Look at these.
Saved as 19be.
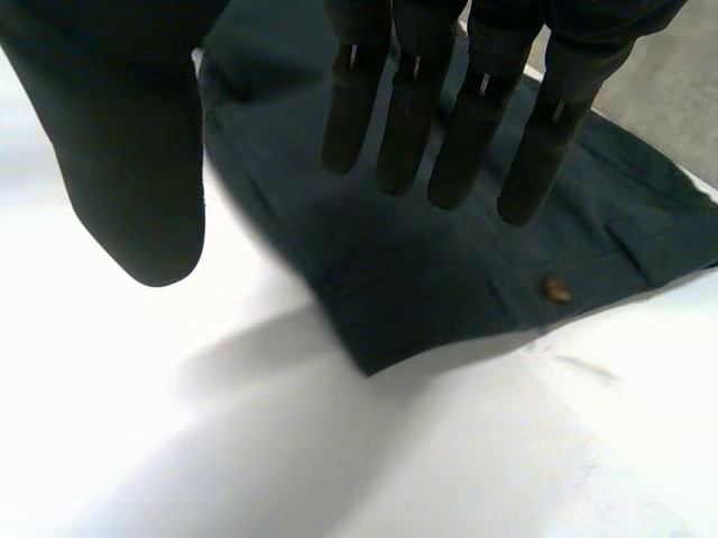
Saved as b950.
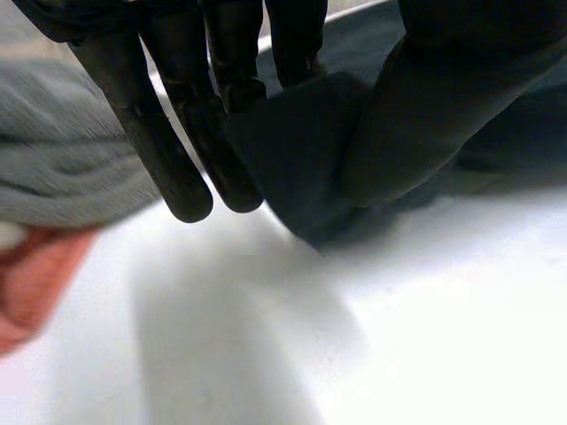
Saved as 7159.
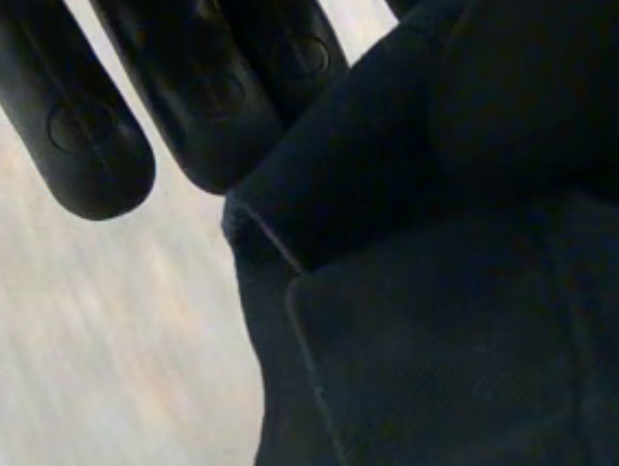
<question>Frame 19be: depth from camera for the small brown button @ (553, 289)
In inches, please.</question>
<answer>10.5 inches</answer>
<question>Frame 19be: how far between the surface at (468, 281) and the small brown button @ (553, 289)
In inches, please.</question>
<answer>2.3 inches</answer>
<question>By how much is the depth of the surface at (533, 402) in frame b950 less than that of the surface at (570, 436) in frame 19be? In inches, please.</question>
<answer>2.7 inches</answer>
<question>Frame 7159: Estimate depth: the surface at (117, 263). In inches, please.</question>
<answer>21.5 inches</answer>
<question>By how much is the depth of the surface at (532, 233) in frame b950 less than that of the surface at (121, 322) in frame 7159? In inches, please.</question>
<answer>14.3 inches</answer>
